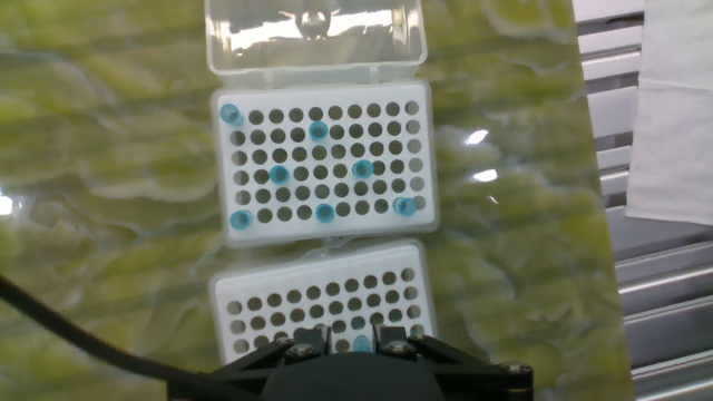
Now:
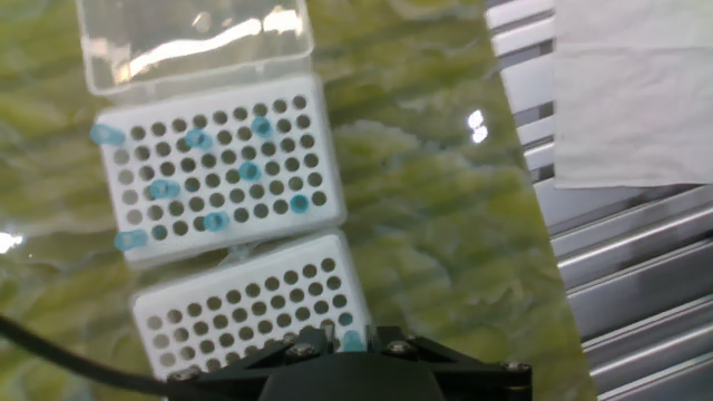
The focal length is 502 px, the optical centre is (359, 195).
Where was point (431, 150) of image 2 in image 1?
[511, 164]
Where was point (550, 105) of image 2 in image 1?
[629, 135]
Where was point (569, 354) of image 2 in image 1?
[618, 380]
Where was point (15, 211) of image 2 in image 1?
[100, 172]
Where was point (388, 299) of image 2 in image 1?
[451, 304]
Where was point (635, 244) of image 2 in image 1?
[692, 280]
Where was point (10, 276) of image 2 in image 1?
[88, 234]
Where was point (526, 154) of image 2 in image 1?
[602, 178]
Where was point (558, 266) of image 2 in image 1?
[619, 292]
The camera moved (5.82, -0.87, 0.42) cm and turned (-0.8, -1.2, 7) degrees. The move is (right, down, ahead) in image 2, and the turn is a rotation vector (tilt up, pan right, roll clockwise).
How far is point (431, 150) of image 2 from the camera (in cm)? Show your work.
In image 1: (511, 164)
Lens distortion: small
With the camera's turn undone = (511, 164) rotated by (0.8, 1.2, -7) degrees = (517, 138)
Shift in x = 517 − 431 = 86 px
Pixels from centre = 517 − 359 = 158 px
Depth = (focal length × move right − pixels from centre × move ahead) ÷ shift = (502 × 5.82 − 158 × 0.42) ÷ 86 = (2921.64 − 66.36) ÷ 86 = 2855.28 ÷ 86 = 33.2 cm
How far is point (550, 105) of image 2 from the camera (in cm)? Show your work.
In image 1: (629, 135)
Lens distortion: small
With the camera's turn undone = (629, 135) rotated by (0.8, 1.2, -7) degrees = (633, 94)
Shift in x = 633 − 550 = 83 px
Pixels from centre = 633 − 359 = 274 px
Depth = (focal length × move right − pixels from centre × move ahead) ÷ shift = (502 × 5.82 − 274 × 0.42) ÷ 83 = (2921.64 − 115.08) ÷ 83 = 2806.56 ÷ 83 = 33.8 cm
